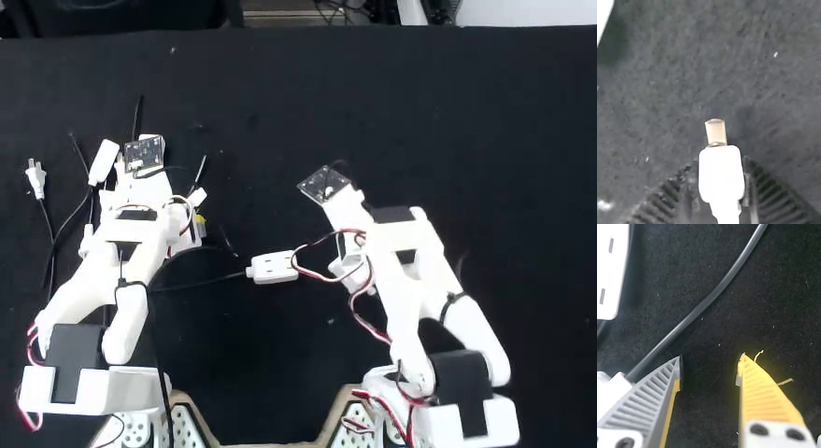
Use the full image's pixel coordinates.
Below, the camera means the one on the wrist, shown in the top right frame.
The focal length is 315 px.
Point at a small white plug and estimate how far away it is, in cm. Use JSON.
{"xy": [719, 177], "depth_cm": 10.9}
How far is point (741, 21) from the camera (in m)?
0.107
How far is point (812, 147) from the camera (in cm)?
12.7
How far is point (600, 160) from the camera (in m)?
0.129
